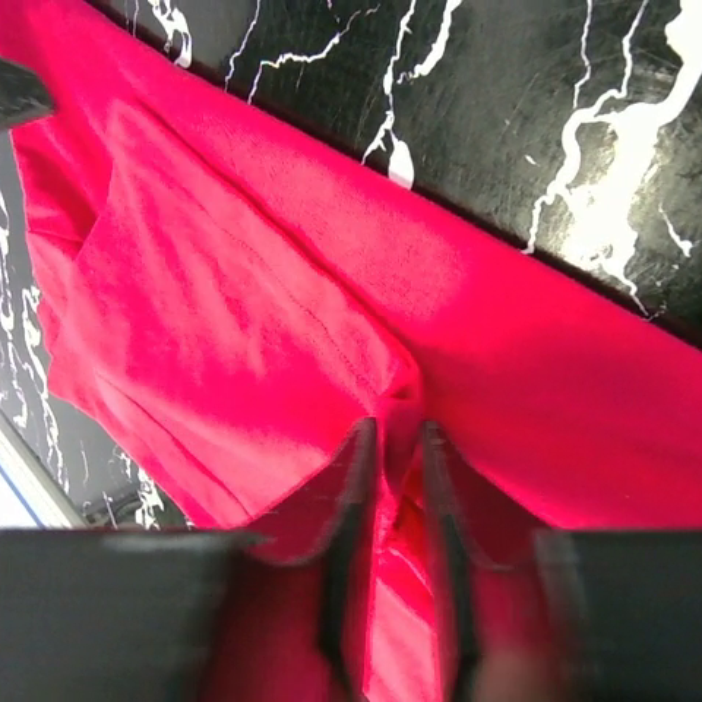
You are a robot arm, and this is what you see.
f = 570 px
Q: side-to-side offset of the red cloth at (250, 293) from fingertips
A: left: 50 millimeters
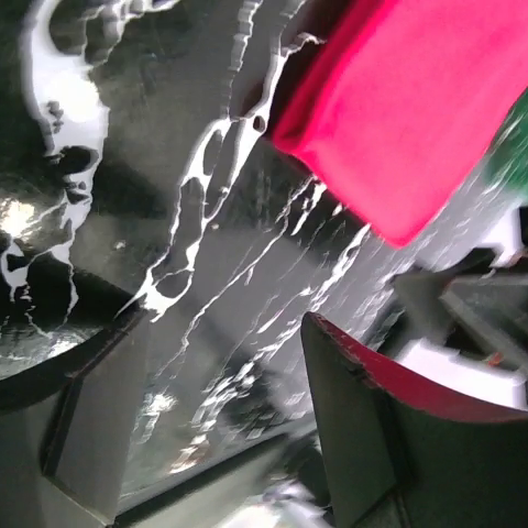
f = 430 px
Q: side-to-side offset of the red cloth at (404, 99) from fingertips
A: right: 70 millimeters
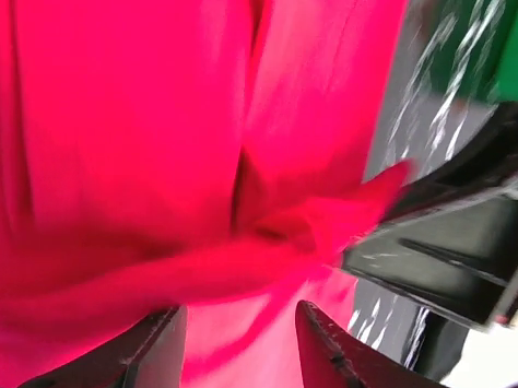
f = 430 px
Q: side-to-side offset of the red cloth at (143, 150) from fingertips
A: left: 29 millimeters
